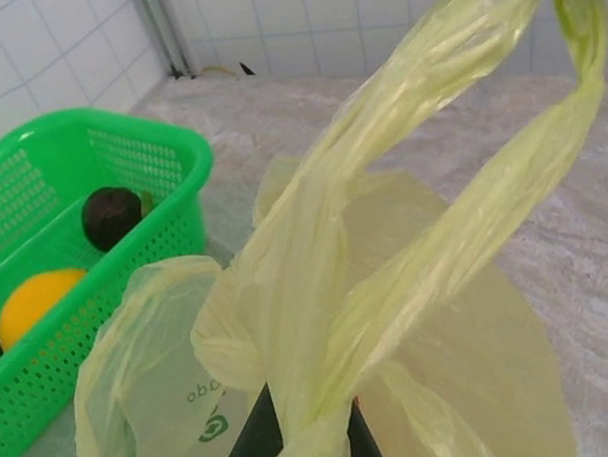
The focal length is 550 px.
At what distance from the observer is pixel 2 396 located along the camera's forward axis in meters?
0.343

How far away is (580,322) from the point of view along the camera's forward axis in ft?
1.202

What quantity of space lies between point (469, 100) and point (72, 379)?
45.5cm

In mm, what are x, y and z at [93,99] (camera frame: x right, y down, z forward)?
(-279, -171, 708)

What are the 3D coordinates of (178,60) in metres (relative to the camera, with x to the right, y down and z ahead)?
(-0.191, -0.256, 0.812)

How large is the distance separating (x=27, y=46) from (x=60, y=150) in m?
0.153

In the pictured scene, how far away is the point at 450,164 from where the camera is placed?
50.6 centimetres

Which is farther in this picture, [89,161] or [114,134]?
[89,161]

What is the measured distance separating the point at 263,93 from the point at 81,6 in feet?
0.847

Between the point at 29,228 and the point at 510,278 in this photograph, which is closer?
the point at 510,278

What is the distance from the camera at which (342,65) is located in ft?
2.444

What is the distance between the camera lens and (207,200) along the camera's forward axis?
55.1cm

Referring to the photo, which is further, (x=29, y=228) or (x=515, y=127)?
(x=29, y=228)

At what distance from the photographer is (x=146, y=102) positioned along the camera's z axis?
2.420ft

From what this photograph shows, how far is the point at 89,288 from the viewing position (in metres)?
0.359

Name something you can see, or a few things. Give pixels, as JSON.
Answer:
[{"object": "twisted bag handle", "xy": [437, 224]}]

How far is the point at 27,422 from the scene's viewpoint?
373mm

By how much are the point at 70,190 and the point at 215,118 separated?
0.191m
